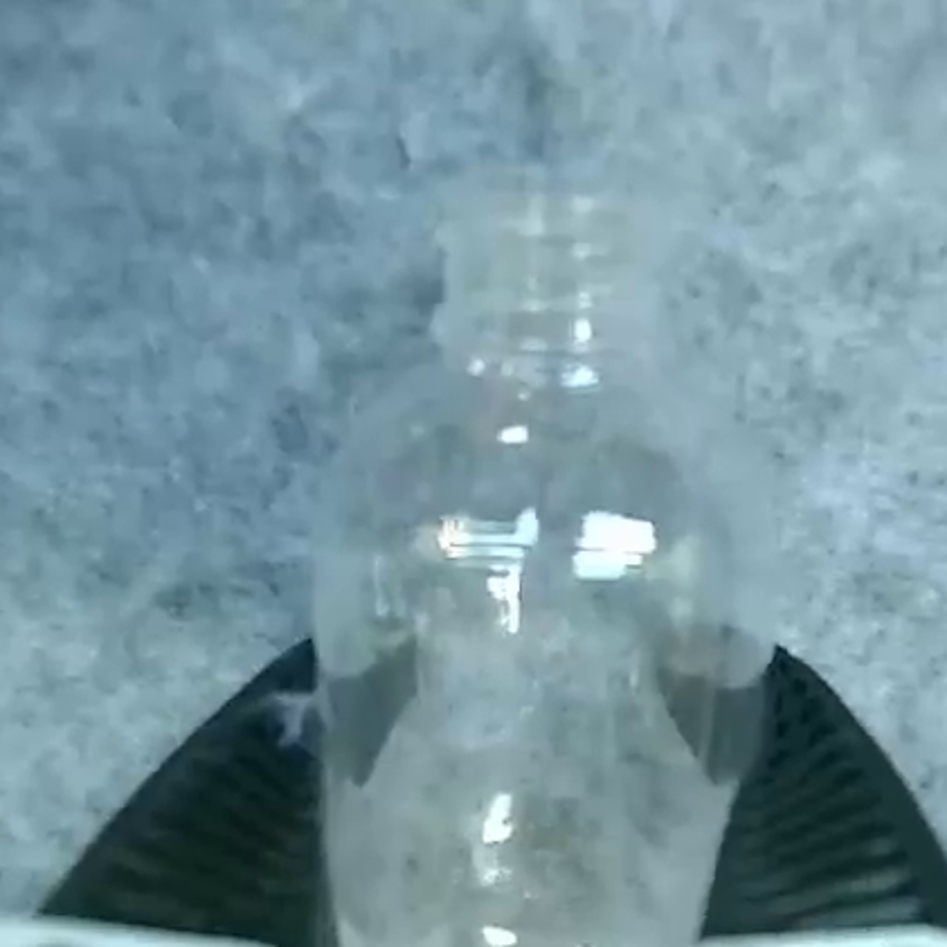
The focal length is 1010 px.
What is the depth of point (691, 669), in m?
0.107
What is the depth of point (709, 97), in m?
0.093
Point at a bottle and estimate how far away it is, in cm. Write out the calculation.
Position in the image: (543, 705)
Edges: (316, 582), (729, 582)
Span in the image = 729 - 316 = 413 px
True span ~ 4.4 cm
Depth = focal length * true span / span in the image = 1010 * 4.4 / 413 = 10.8 cm
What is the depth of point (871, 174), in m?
0.096
